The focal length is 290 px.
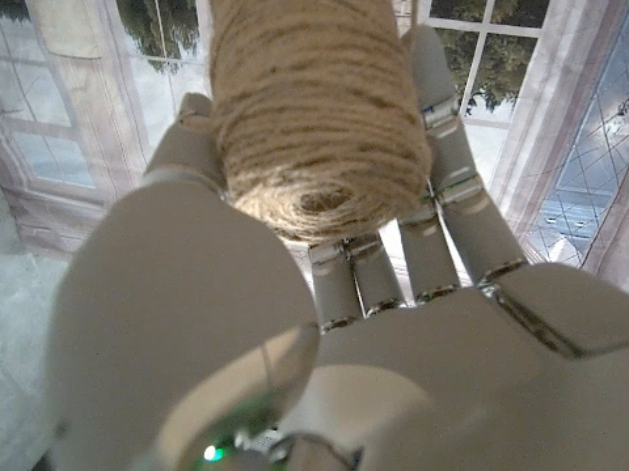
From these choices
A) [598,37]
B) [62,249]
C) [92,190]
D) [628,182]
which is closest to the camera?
[598,37]

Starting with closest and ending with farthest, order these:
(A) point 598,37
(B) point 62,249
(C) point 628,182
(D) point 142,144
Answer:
(A) point 598,37 < (C) point 628,182 < (D) point 142,144 < (B) point 62,249

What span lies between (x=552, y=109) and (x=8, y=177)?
1255mm

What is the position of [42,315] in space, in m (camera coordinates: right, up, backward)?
(-0.935, -0.258, -1.068)

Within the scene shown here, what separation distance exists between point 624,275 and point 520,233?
0.230 metres

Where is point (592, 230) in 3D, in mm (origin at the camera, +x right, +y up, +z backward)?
(531, 8, -522)

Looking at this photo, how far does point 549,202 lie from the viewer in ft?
1.686

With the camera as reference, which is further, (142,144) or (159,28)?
(142,144)

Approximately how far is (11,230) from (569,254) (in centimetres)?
146.5

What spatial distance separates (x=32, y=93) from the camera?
680 millimetres

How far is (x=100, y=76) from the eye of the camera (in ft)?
2.034

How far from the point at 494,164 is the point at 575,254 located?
24.8 cm

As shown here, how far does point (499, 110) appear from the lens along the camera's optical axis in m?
0.473

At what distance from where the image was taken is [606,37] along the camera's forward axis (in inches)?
16.17

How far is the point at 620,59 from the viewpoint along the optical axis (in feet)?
1.372

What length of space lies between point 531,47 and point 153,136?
28.18 inches

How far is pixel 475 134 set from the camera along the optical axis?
49.7 cm

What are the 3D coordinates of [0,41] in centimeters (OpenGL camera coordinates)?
(-62.8, 35.9, -64.0)

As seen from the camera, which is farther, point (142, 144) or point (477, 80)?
point (142, 144)

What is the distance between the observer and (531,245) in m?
0.556

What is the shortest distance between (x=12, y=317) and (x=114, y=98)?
2.620ft

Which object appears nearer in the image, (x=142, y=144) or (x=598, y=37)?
(x=598, y=37)

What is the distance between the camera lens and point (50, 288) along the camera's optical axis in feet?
3.543
